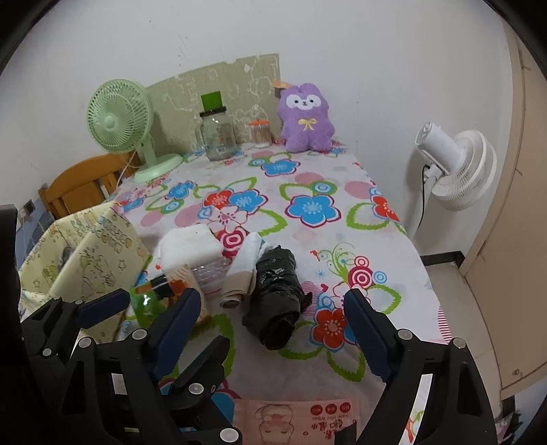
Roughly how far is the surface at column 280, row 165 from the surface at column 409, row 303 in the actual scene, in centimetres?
36.5

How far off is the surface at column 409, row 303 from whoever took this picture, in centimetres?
16.8

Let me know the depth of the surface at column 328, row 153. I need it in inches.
18.6

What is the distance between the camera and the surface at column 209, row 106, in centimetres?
44.4

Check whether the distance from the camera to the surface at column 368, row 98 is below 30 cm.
no

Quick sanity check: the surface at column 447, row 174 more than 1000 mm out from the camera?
no

